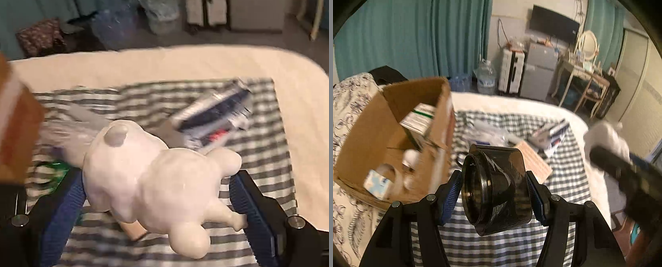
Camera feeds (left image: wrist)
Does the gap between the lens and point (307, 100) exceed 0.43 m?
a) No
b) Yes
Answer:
a
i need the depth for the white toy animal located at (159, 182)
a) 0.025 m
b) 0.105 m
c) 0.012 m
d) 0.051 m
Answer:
b
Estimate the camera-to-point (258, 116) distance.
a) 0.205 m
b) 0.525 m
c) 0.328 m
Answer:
c
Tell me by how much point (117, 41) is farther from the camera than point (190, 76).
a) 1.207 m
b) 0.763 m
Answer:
a
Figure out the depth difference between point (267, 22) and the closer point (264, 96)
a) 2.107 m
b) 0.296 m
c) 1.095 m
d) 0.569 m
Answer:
c
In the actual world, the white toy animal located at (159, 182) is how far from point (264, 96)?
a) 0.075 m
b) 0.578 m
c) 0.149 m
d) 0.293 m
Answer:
d
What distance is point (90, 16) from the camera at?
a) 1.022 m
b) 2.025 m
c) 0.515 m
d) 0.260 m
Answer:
b
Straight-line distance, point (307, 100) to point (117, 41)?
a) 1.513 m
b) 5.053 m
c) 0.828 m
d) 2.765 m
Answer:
a
